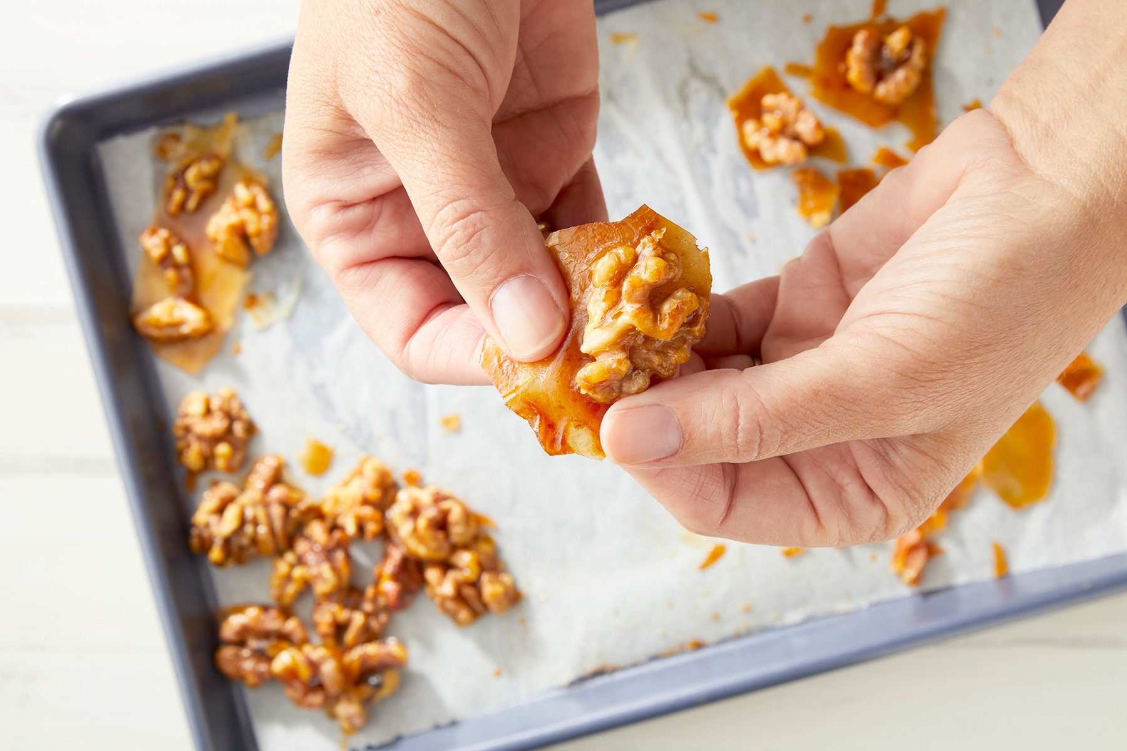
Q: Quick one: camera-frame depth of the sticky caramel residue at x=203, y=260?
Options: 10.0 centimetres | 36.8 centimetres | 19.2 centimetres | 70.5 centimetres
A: 36.8 centimetres
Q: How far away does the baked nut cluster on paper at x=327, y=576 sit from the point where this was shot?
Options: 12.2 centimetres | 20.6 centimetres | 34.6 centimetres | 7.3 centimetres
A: 34.6 centimetres
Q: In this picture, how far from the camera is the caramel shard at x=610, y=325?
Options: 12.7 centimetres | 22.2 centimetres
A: 22.2 centimetres
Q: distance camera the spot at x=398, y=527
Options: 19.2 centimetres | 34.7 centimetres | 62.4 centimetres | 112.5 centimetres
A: 34.7 centimetres
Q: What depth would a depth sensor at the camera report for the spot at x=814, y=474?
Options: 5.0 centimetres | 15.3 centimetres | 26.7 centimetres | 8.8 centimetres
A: 26.7 centimetres
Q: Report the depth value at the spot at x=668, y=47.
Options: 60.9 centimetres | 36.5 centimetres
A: 36.5 centimetres
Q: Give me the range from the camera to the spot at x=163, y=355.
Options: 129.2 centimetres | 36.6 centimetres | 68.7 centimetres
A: 36.6 centimetres
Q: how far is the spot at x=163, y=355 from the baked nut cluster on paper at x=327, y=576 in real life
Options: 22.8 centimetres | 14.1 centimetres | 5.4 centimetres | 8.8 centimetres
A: 8.8 centimetres
